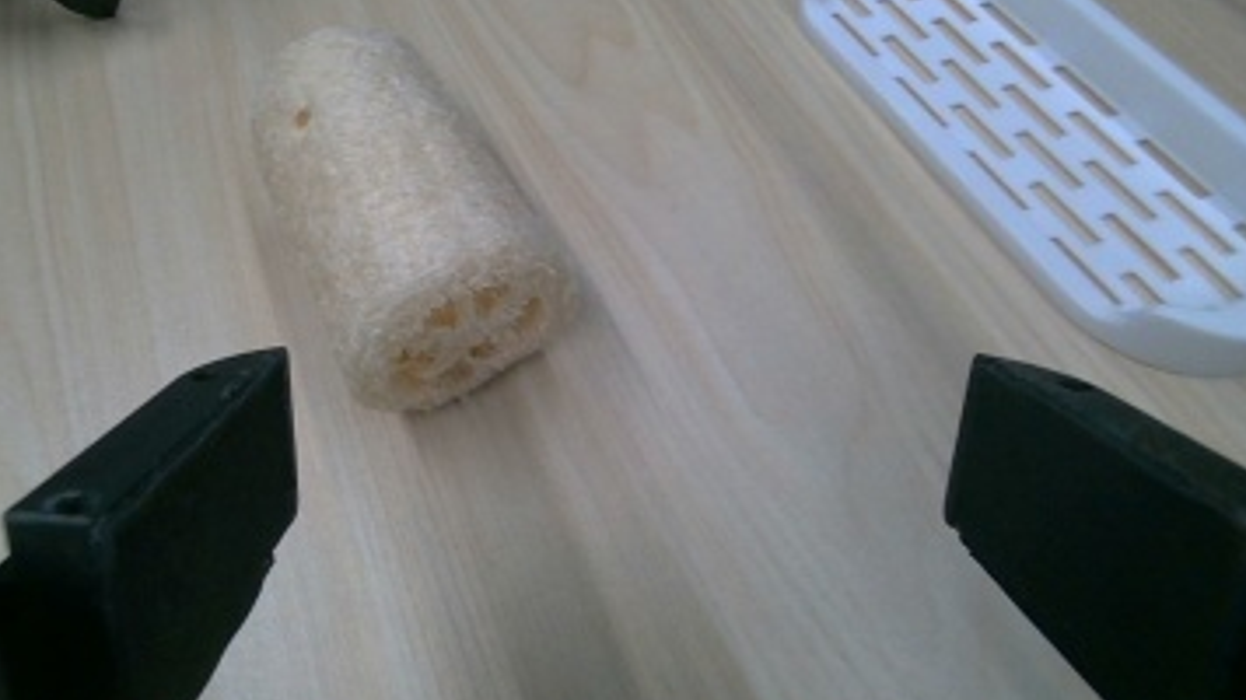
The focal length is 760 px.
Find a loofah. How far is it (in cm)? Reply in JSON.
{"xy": [404, 218], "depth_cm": 14.0}
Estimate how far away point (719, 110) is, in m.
0.216
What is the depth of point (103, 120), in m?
0.225
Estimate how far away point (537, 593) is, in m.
0.152
